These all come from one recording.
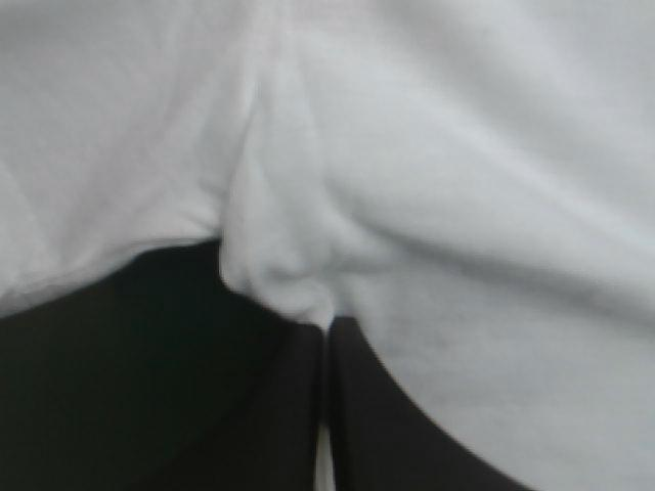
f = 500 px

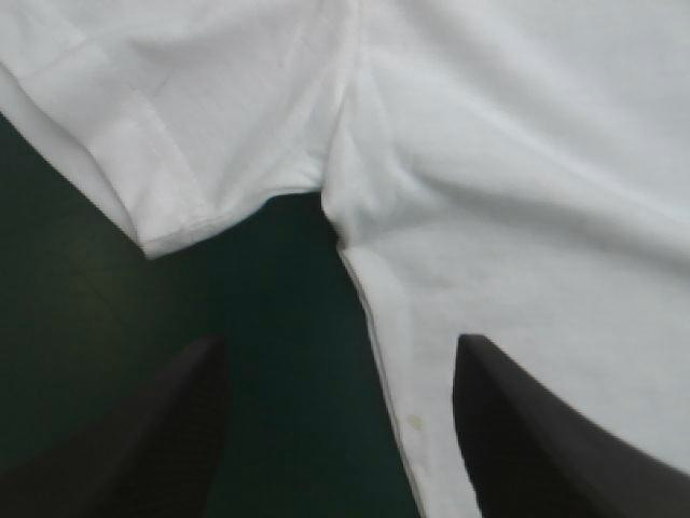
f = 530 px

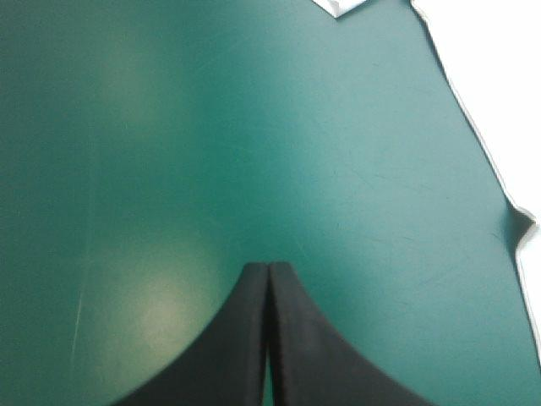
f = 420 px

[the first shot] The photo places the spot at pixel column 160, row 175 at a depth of 0.111 m.
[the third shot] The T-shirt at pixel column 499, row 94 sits 0.325 m from the camera.
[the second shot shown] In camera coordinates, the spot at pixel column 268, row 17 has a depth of 0.170 m.
